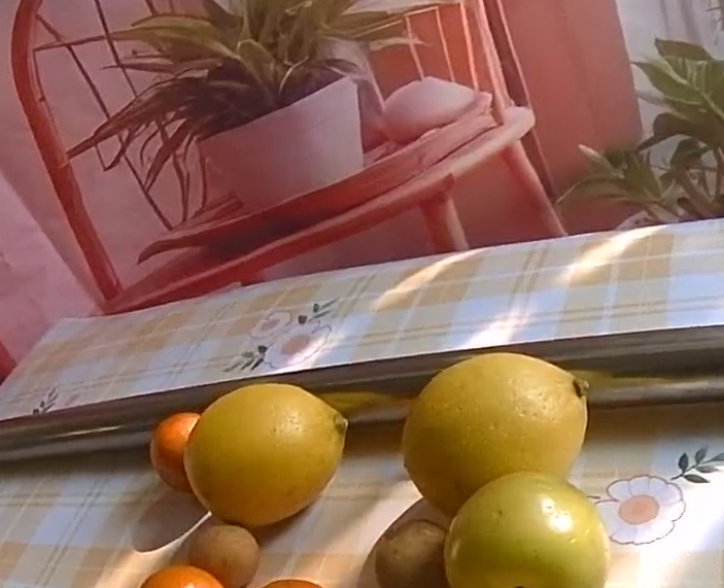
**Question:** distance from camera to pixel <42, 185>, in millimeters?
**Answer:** 629 mm

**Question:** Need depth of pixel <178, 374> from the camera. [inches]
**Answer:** 17.7 in

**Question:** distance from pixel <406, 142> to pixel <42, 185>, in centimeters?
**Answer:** 32.0 cm

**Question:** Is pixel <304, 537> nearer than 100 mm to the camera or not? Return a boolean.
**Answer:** False

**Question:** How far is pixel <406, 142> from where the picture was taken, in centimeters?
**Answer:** 67.9 cm

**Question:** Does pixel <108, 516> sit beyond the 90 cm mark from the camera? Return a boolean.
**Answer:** False

